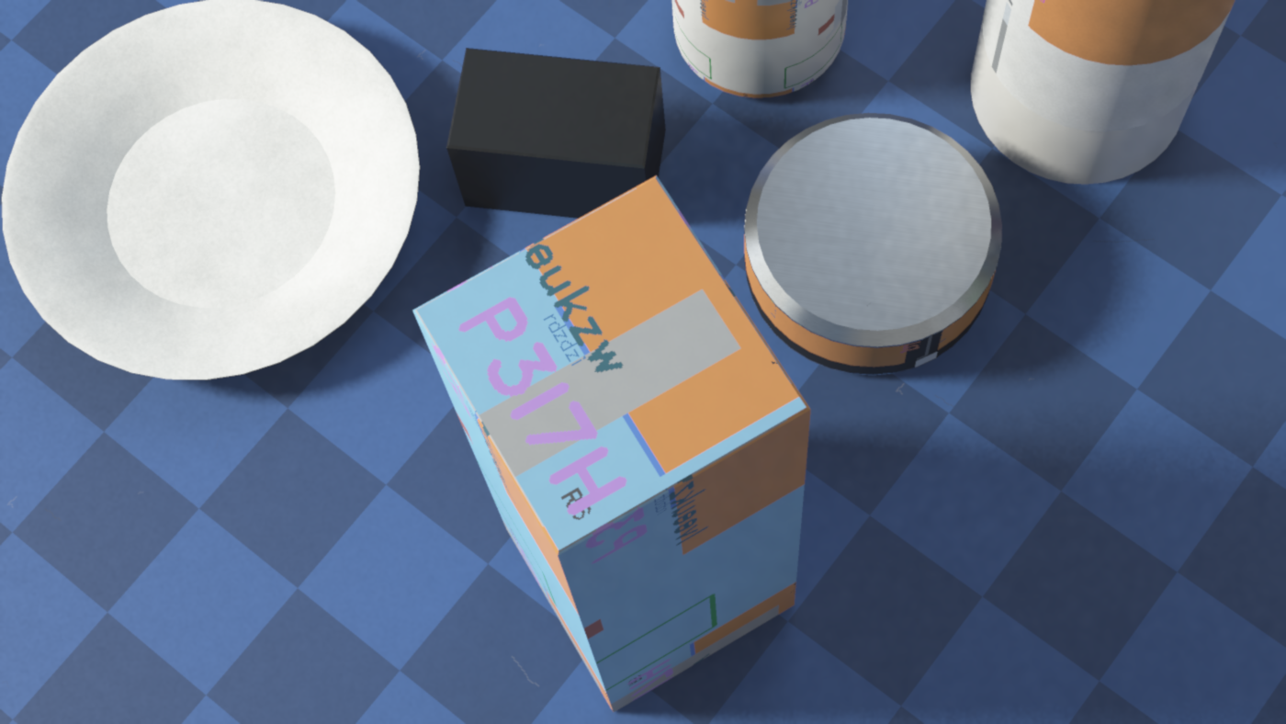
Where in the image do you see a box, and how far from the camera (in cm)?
(630, 436), 45.8 cm

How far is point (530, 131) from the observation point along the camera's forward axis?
2.144 feet

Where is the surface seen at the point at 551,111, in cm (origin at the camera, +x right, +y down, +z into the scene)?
(-3.0, -8.3, 65.6)

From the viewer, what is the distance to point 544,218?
694mm

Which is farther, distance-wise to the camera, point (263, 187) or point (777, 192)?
point (263, 187)

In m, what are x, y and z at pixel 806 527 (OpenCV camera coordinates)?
(0.054, 0.055, 0.650)

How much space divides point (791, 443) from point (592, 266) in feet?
0.211

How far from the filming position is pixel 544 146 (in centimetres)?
65.1

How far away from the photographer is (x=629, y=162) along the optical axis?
64.8 centimetres

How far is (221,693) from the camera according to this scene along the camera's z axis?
2.101 feet

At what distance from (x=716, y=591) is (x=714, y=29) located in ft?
0.669

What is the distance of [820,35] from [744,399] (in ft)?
0.815

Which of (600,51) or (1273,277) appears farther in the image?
(600,51)

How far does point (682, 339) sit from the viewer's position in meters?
0.466

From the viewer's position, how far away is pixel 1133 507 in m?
0.646

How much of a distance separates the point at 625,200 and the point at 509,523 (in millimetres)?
160

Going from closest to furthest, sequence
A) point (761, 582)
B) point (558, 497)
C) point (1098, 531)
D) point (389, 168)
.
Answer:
point (558, 497) < point (761, 582) < point (1098, 531) < point (389, 168)

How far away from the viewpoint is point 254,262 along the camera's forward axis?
69.0 cm
